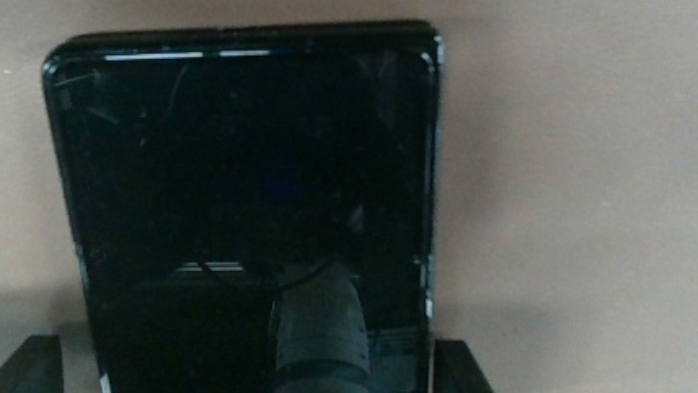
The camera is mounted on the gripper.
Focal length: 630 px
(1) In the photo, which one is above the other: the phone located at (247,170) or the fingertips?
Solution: The phone located at (247,170).
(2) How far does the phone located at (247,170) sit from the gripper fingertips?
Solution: Approx. 7.0 cm.
